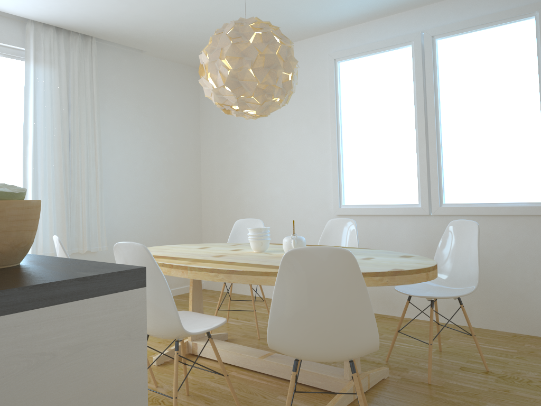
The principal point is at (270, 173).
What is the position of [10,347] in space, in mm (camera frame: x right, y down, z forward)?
(-408, 272, 733)

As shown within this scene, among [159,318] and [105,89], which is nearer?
[159,318]

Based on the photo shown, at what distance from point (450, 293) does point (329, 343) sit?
1.48m

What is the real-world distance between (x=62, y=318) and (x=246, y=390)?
2086 millimetres

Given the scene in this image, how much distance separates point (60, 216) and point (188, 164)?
1.73 metres

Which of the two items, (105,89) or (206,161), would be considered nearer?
(105,89)

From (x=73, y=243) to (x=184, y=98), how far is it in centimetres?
216

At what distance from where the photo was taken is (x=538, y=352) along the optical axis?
3.12 m

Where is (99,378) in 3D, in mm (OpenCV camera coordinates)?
(-311, 372, 850)

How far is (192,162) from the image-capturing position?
5631 millimetres

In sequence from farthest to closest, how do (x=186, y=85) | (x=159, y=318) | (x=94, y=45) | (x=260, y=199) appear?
(x=186, y=85) > (x=260, y=199) > (x=94, y=45) > (x=159, y=318)

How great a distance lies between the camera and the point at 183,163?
553 centimetres

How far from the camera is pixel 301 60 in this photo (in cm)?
485

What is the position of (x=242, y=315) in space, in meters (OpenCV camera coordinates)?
(-0.26, 1.31, 4.32)

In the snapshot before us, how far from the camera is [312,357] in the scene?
5.89 feet

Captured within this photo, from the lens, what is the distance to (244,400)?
8.23ft

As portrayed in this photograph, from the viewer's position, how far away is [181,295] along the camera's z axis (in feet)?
17.5

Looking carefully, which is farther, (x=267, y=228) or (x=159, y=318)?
(x=267, y=228)

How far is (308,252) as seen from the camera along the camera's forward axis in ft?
5.58

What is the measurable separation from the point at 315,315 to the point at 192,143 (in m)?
4.17

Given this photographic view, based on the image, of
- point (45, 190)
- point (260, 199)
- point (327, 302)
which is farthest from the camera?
point (260, 199)

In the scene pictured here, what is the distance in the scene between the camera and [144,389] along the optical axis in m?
0.92

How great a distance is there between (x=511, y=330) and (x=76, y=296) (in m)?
3.65
